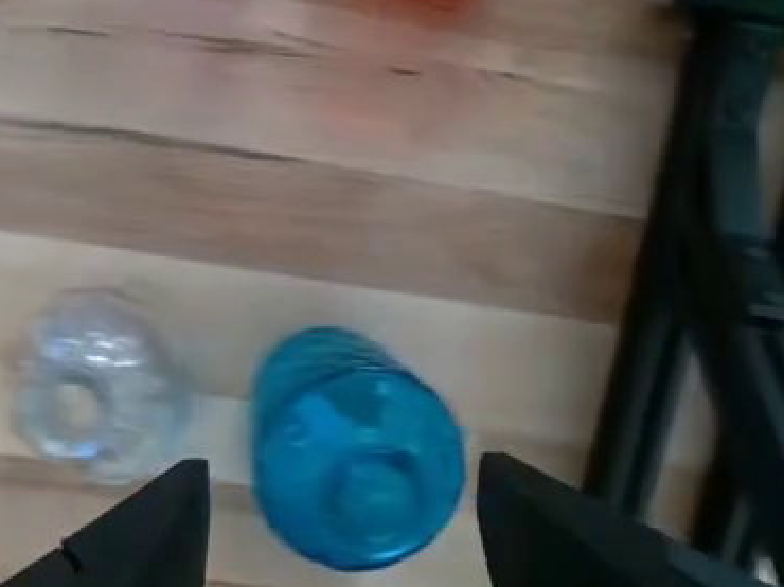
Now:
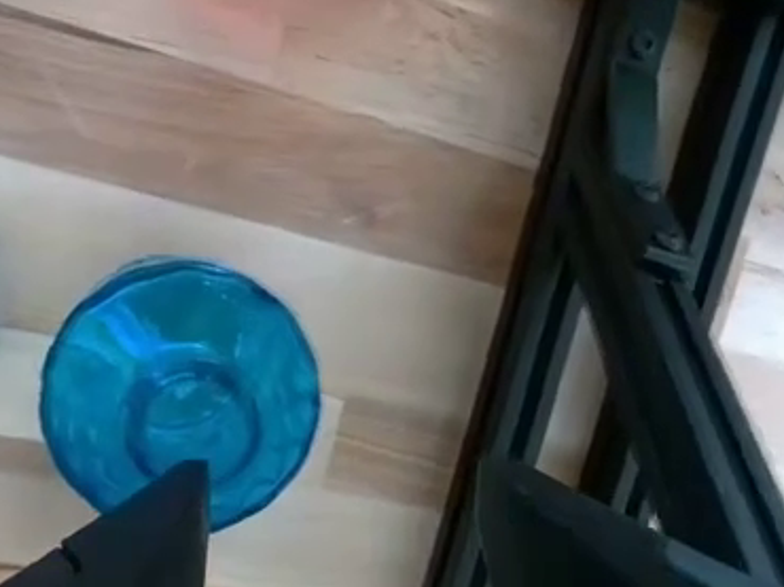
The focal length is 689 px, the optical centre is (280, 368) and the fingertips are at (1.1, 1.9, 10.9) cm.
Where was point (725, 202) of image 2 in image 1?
out of view
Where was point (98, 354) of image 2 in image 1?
[300, 441]
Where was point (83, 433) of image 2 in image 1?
[291, 498]
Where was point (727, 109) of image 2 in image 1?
out of view
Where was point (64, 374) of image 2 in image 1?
[273, 453]
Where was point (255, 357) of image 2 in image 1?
[414, 437]
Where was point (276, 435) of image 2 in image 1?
[435, 492]
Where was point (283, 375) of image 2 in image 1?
[435, 444]
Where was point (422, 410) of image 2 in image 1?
[546, 438]
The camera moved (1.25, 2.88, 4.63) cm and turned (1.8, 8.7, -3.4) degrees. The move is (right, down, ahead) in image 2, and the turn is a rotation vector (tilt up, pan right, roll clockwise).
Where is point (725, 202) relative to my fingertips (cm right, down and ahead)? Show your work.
Match in image 1: out of view, so can't triangulate
Depth by eye ≈ 24.4 cm
Right of the camera ≈ 15.9 cm
Down from the camera ≈ -6.0 cm
Offset = (right, down, depth) − fingertips = (15.9, -6.0, 24.4) − (1.1, 1.9, 10.9) = (14.8, -7.9, 13.5) cm
If I closed now, would that point be between the fingertips? no
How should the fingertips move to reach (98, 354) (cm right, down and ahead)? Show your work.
Match in image 1: (300, 441)
Lens distortion: small
Without the rotation = (300, 441) rotated by (-1.8, -8.7, 3.4) degrees = (190, 462)
Shift in y = 462 − 354 = 108 px
Pixels from centre = 462 − 368 = 94 px
Depth = (focal length × move down − pixels from centre × move ahead) ÷ shift = (689 × 2.88 − 94 × 4.63) ÷ 108 = (1984.32 − 435.22) ÷ 108 = 1549.1 ÷ 108 = 14.3 cm
Right of the camera = (x − centre x) × depth ÷ focal length = (98 − 280) × 14.3 ÷ 689 = -3.8 cm
Down from the camera = (y − centre y) × depth ÷ focal length = (354 − 368) × 14.3 ÷ 689 = -0.3 cm
Offset = (right, down, depth) − fingertips = (-3.8, -0.3, 14.3) − (1.1, 1.9, 10.9) = (-4.9, -2.2, 3.4) cm
If I closed now, would that point be between the fingertips? no
